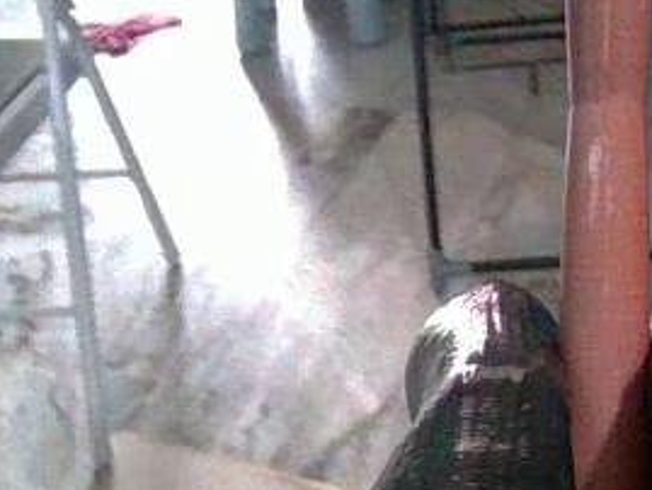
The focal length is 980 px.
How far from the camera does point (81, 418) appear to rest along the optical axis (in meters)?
1.287

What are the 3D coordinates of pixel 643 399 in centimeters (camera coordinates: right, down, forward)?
(2.6, 1.3, 7.7)

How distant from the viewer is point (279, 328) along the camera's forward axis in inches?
53.90

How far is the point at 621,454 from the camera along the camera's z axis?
0.245ft

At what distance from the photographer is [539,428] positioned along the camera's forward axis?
0.225 ft

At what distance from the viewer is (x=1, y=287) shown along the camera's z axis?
1548 millimetres

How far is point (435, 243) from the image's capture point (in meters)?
1.353

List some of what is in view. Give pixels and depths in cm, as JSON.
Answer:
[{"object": "bar", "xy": [612, 112], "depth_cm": 8.4}]

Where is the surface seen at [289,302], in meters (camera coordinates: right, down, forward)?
(-0.048, 0.082, 1.416)

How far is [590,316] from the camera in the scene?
80 mm

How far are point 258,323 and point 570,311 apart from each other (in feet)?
4.310

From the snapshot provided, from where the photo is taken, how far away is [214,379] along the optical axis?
130.6 cm
